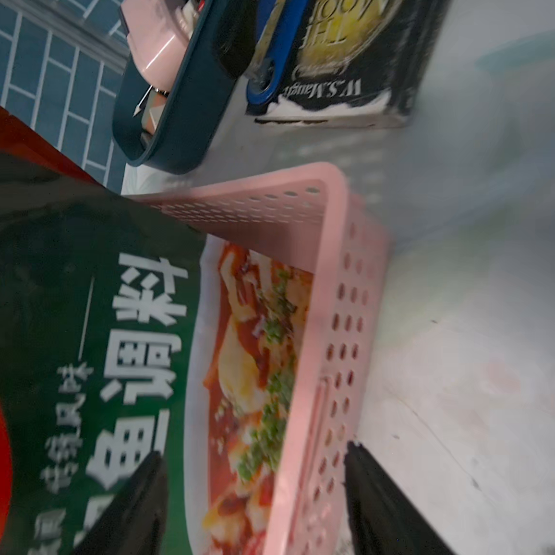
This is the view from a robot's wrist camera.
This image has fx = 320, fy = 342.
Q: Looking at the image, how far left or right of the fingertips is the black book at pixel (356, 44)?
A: right 7.1 cm
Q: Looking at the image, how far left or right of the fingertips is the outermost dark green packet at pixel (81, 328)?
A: left 5.9 cm
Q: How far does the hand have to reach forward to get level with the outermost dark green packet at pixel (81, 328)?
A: roughly 3.0 cm
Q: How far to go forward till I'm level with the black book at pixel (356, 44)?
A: roughly 19.9 cm
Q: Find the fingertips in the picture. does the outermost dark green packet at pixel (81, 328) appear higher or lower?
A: higher
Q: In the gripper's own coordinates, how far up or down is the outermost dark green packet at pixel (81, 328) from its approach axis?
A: up 2.3 cm
